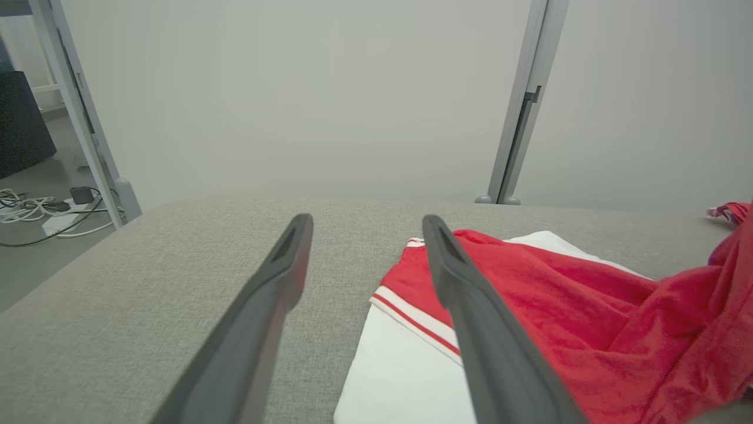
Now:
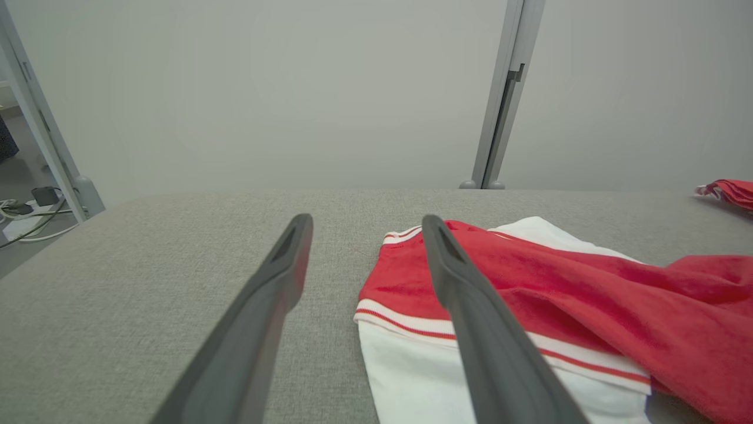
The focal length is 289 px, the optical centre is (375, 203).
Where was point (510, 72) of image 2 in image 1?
[527, 93]
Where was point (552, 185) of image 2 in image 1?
[567, 203]
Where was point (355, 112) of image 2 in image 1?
[378, 127]
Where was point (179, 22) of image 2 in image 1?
[222, 42]
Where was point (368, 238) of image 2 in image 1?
[392, 244]
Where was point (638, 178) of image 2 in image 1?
[654, 198]
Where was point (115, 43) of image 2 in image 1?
[162, 59]
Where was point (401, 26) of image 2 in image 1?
[424, 49]
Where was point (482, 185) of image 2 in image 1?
[498, 200]
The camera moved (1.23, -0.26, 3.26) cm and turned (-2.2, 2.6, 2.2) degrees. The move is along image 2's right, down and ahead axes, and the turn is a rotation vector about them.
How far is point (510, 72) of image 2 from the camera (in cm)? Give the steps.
Same point in image 1: (527, 93)
Lens distortion: small
With the camera's turn undone = (527, 93) rotated by (2.2, -2.6, -2.2) degrees = (508, 77)
Shift in y = 77 - 72 = 5 px, too small to triangulate
Depth ≈ 58.6 cm
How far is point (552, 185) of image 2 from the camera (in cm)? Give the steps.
Same point in image 1: (567, 203)
Lens distortion: small
With the camera's turn undone = (567, 203) rotated by (2.2, -2.6, -2.2) degrees = (549, 185)
Shift in x = 549 - 552 = -3 px, too small to triangulate
Depth ≈ 70.7 cm
